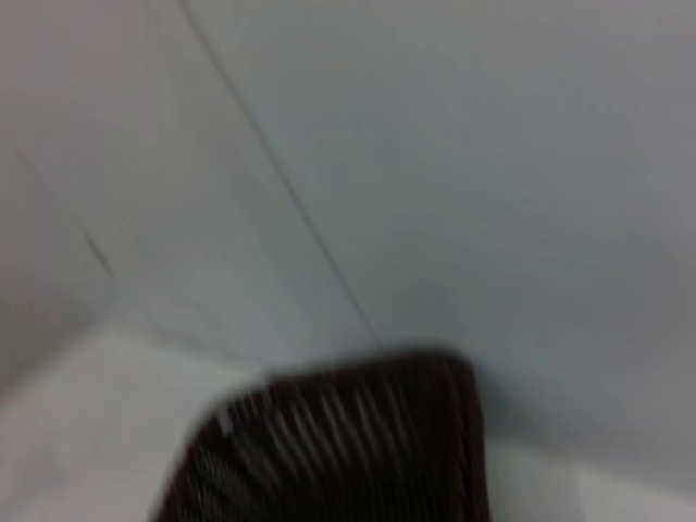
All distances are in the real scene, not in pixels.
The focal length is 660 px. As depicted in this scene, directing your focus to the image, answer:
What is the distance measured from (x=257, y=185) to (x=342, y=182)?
83 mm

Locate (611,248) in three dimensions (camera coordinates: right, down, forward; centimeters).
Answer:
(11.6, -0.6, 30.1)

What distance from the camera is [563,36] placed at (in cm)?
23.7

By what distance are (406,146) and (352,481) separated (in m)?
0.299

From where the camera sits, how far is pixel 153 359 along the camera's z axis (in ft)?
2.889

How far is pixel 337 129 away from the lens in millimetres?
354

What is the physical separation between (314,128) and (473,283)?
0.411ft

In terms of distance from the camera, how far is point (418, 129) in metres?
0.319

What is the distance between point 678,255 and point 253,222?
288 mm

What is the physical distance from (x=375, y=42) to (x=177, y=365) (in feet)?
2.064

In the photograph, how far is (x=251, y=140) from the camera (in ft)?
1.348

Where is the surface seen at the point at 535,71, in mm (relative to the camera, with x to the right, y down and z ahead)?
(69, -73, 253)

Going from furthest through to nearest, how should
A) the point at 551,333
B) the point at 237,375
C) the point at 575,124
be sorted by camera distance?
1. the point at 237,375
2. the point at 551,333
3. the point at 575,124

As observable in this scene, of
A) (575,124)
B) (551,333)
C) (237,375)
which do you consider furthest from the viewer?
(237,375)

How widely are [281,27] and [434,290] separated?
17.7cm

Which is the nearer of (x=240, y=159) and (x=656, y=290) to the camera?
(x=656, y=290)

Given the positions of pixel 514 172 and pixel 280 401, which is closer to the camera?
pixel 514 172

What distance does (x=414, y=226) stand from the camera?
0.374 meters

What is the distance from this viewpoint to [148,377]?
84.6 centimetres

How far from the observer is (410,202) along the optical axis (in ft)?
1.186

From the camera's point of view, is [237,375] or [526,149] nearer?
[526,149]

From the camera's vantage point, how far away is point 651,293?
306mm

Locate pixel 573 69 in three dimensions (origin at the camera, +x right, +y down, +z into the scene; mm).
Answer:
(80, -71, 243)
